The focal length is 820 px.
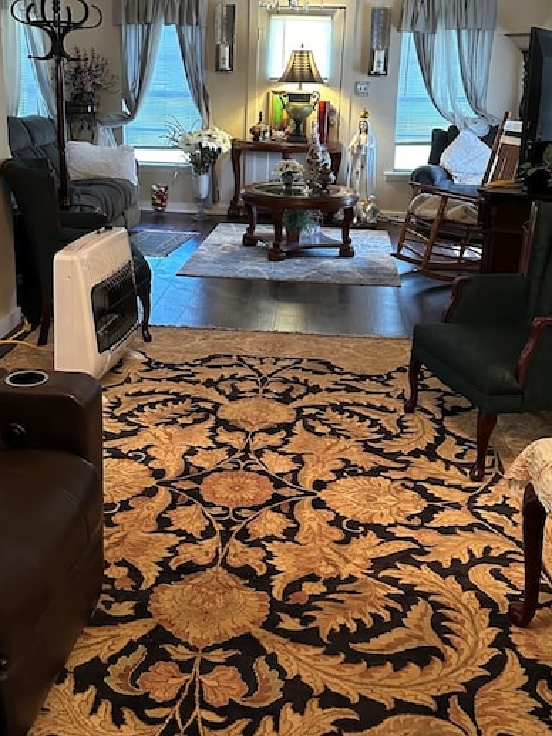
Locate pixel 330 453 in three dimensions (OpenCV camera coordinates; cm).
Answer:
(21, 33, 320)

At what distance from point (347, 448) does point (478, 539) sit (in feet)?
2.32

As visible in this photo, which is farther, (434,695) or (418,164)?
(418,164)

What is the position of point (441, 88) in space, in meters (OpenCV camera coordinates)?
(1.62, -2.73, 7.78)

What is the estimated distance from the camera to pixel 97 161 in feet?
21.4

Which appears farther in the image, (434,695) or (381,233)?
(381,233)

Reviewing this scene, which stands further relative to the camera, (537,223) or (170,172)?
(170,172)

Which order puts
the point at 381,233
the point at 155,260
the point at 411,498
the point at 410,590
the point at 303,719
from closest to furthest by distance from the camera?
the point at 303,719 < the point at 410,590 < the point at 411,498 < the point at 155,260 < the point at 381,233

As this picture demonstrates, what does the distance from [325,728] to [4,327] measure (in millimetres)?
3065

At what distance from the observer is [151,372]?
3.90 m

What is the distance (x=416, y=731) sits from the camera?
1.93 m

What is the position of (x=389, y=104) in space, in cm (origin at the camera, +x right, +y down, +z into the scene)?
(112, -261, 788)

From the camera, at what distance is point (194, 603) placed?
2.32 m

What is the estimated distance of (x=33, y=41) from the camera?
21.6ft

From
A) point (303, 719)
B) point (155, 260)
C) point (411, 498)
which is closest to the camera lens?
point (303, 719)

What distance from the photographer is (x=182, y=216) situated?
793 cm

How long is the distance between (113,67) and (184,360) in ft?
16.0

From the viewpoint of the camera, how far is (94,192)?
573cm

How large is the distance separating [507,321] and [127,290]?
5.70 feet

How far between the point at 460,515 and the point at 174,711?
4.14 feet

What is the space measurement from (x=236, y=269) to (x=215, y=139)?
6.99 ft

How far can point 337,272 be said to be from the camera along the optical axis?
5941 millimetres

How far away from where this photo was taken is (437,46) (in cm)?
762
